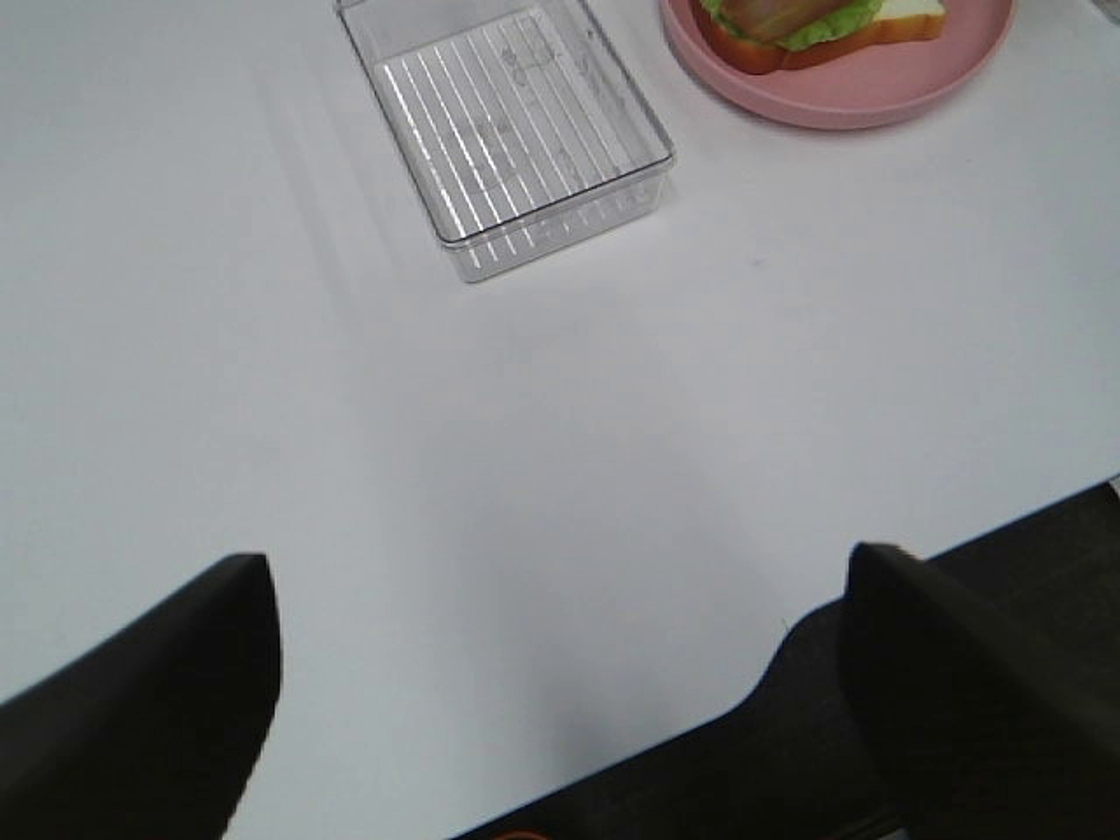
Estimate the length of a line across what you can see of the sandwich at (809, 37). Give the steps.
Real size ≈ 13.9 cm
Opposite edges: (704, 37), (937, 37)
Size in pixels = 937 − 704 = 233 px
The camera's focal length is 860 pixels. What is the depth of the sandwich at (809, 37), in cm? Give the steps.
Distance from the camera = focal length × real size / size in pixels = 860 × 13.9 / 233 = 51.3 cm
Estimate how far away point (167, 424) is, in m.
0.45
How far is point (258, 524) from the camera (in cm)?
42.9
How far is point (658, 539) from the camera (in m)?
0.41
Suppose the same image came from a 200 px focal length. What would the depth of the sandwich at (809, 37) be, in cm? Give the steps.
Distance from the camera = focal length × real size / size in pixels = 200 × 13.9 / 233 = 11.9 cm
